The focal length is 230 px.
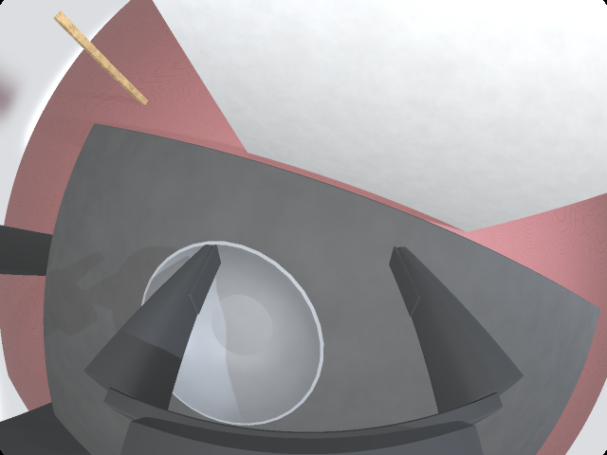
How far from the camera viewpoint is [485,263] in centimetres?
24.4

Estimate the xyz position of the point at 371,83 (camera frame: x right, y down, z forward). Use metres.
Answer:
(0.153, -0.325, 0.446)

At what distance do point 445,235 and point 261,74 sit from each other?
1.919ft

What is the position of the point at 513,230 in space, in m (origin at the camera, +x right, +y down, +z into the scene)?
(1.299, 0.021, 1.038)

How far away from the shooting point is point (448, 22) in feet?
0.709

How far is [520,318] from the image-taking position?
0.225 m

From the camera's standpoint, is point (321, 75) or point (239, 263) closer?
point (239, 263)

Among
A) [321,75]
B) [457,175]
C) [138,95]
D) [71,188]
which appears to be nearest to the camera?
[71,188]

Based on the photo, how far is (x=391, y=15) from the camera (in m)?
0.255

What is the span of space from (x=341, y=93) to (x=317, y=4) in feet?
0.838

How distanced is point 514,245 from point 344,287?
1472 millimetres

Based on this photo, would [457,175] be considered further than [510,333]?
Yes

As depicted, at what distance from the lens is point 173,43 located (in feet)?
4.716

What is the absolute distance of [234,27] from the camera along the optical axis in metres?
0.373

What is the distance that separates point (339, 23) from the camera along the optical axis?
1.019ft

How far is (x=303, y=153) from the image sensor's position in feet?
3.182

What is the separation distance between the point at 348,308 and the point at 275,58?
552 millimetres
